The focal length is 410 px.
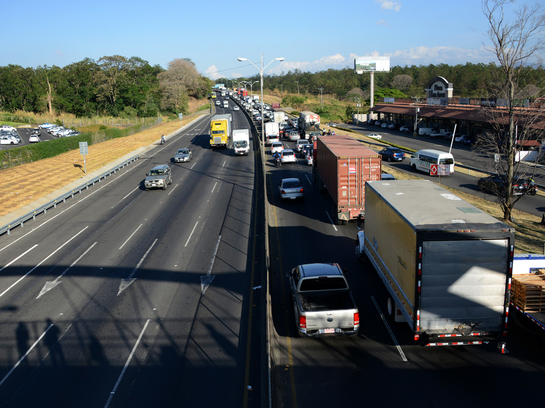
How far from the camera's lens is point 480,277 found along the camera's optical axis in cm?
964

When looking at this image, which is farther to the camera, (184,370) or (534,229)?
(534,229)

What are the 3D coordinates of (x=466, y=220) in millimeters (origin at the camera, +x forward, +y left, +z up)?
(10152, -4722, -392)

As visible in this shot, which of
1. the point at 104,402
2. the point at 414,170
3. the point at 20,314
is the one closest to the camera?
the point at 104,402

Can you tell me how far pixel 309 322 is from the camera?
1092 cm

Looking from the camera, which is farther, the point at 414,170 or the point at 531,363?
the point at 414,170

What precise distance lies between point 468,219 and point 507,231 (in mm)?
963

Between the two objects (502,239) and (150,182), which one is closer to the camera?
(502,239)

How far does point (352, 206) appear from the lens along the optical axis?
22.1 m

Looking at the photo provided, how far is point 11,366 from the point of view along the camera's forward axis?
35.5 ft

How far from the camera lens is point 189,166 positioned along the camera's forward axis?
141 feet

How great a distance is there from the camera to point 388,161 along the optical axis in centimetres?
4553

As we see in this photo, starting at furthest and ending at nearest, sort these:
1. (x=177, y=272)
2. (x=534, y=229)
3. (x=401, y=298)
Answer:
(x=534, y=229)
(x=177, y=272)
(x=401, y=298)

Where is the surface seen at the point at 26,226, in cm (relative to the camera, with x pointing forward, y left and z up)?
(2445, 1475, -137)

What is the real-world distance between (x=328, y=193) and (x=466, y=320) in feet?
67.3

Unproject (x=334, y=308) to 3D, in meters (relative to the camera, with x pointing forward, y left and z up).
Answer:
(11.42, -1.69, -2.89)

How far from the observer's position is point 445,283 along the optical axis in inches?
385

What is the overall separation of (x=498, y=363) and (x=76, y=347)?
11.2 meters

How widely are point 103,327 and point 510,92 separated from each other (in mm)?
22225

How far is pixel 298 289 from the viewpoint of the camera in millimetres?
12009

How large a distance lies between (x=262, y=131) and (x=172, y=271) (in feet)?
100

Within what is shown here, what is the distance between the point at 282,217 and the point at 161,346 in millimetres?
14034

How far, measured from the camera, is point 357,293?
14480mm
